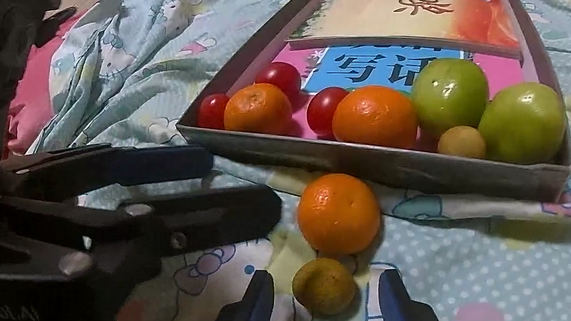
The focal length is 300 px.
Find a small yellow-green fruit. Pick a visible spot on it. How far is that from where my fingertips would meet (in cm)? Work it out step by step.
Where the fingertips would meet: at (330, 283), depth ≈ 12.9 cm
Small yellow-green fruit: at (324, 286), depth ≈ 12.6 cm
Ahead = object depth - fingertip depth = 12.6 - 12.9 = -0.3 cm
Right of the fingertips ≈ -0.3 cm
Down from the fingertips ≈ 0.1 cm
Total distance = √(ahead² + right² + down²) = √((-0.3)² + (-0.3)² + 0.1²) = 0.4 cm
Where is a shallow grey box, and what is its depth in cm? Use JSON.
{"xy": [371, 158], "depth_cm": 13.2}
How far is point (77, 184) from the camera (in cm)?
10.4
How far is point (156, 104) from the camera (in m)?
0.266
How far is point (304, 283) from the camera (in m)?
0.127
